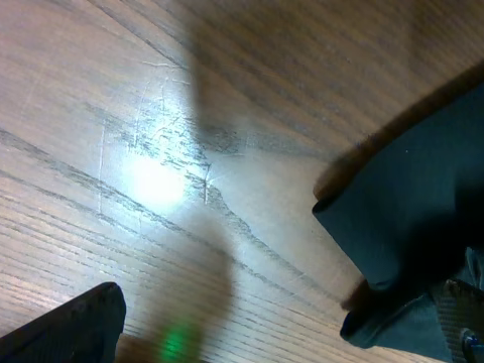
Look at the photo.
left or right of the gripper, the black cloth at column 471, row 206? Right
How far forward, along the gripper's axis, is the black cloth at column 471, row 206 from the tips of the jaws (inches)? 3.3 inches
